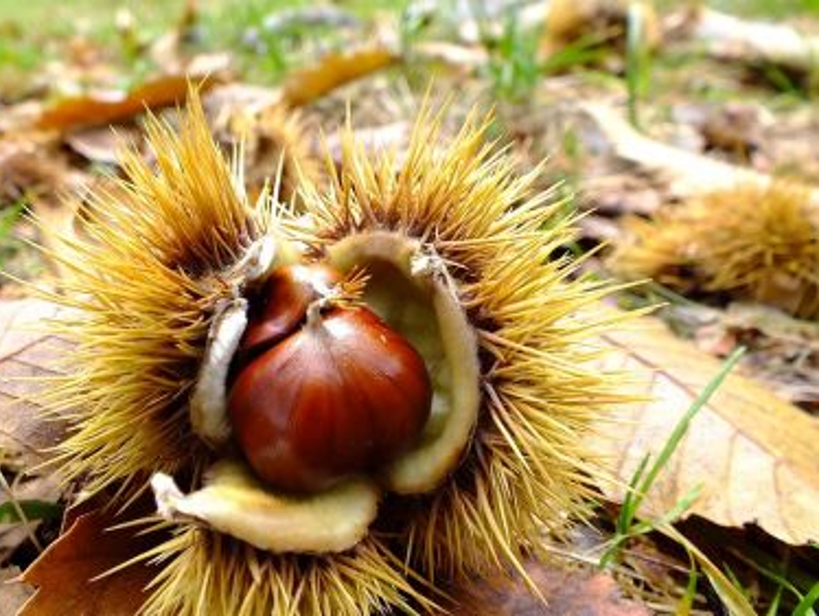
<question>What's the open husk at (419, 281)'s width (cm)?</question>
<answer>Approx. 8.2 cm.</answer>
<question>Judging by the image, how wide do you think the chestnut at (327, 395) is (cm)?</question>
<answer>Approx. 3.0 cm.</answer>
